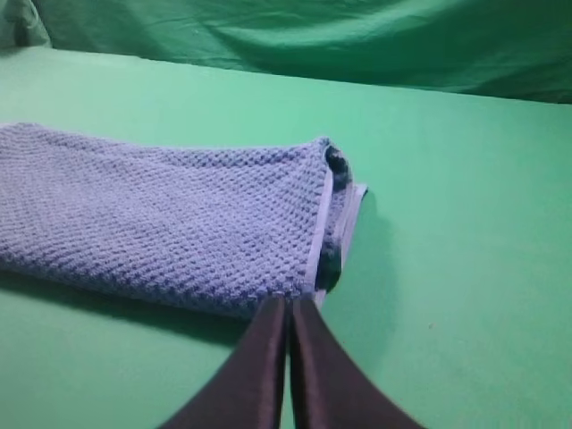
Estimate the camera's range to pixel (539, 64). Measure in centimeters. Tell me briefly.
Looking through the camera, pixel (539, 64) is about 62 cm away.
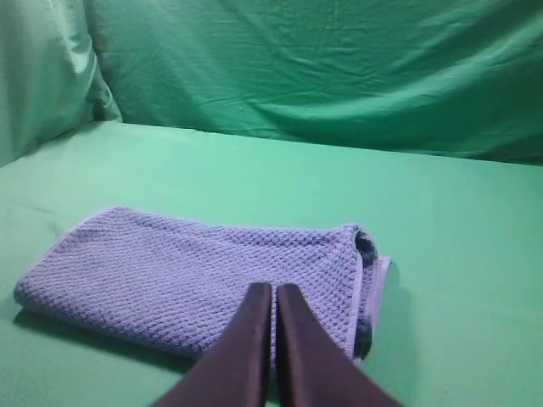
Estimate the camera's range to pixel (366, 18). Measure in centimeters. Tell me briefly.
Looking through the camera, pixel (366, 18) is about 71 cm away.
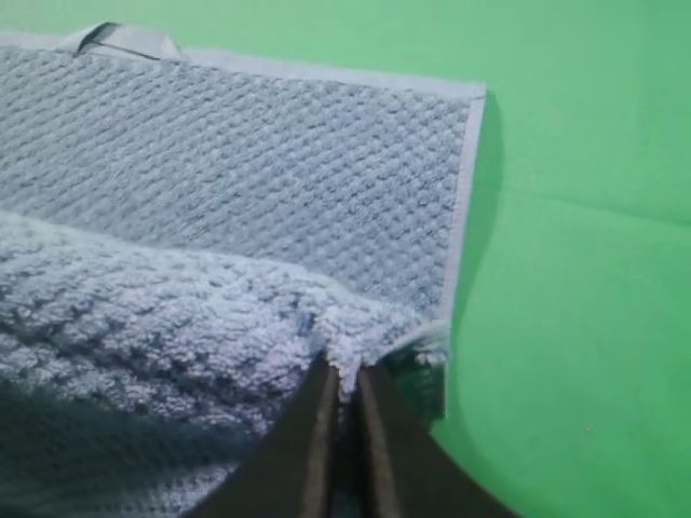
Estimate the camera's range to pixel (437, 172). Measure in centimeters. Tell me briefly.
Looking through the camera, pixel (437, 172) is about 26 cm away.
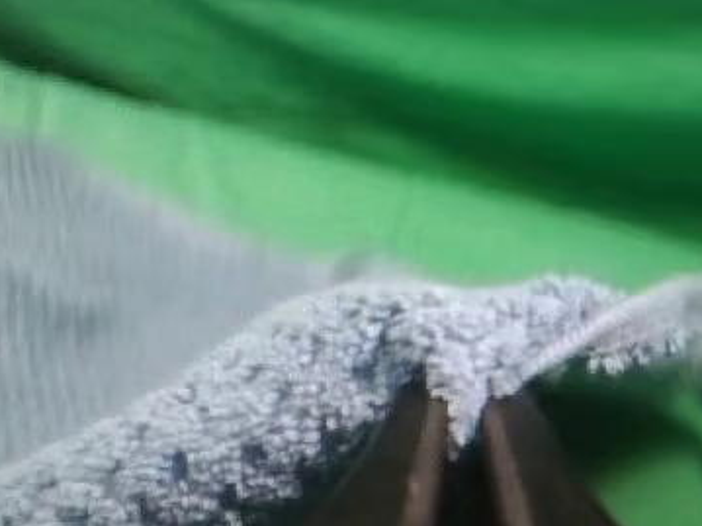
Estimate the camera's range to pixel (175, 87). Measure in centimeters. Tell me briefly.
Looking through the camera, pixel (175, 87) is about 55 cm away.
